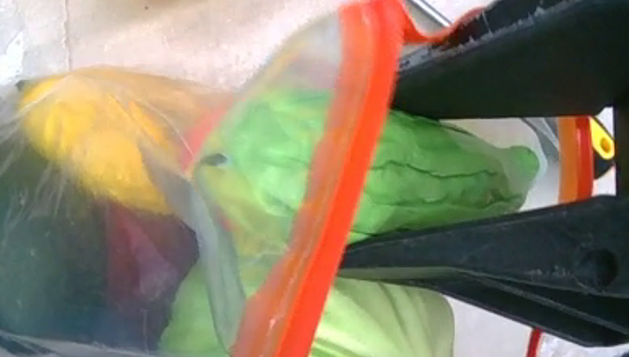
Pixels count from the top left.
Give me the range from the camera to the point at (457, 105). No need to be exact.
About 20 centimetres
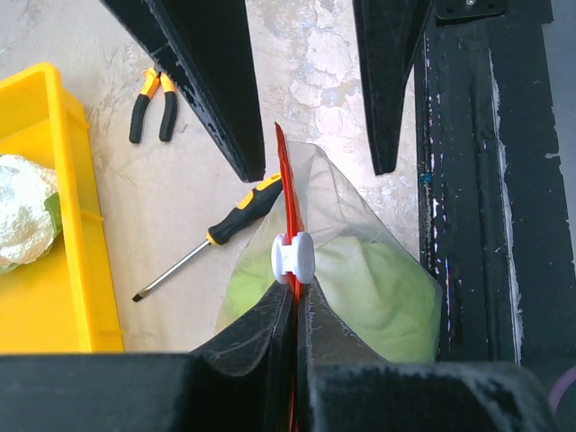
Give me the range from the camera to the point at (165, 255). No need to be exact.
About 41 centimetres
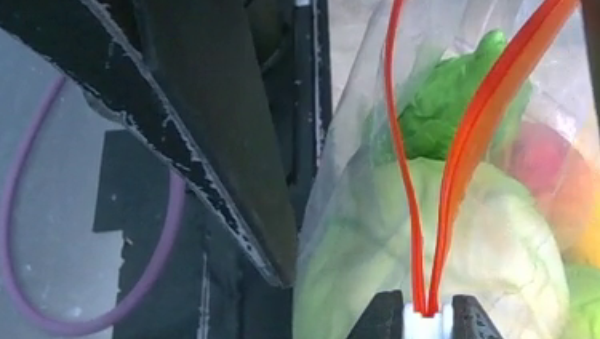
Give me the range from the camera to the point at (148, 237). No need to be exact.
About 42 centimetres
